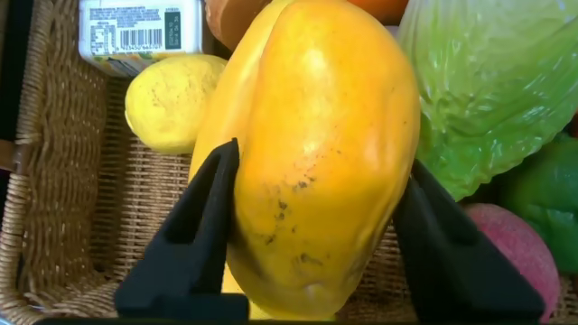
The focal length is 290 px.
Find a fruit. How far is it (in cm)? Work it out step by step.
Location: (169, 91)
Endpoints: (150, 146), (185, 55)
Size in the image = √((185 - 150)² + (146 - 55)²) = 97 px
Actual size ≈ 5.9 cm
Distance from the camera = focal length × actual size / size in the image = 290 × 5.9 / 97 = 17.6 cm
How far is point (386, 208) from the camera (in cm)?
9.5
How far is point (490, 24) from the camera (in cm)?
11.9
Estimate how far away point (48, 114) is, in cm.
17.5
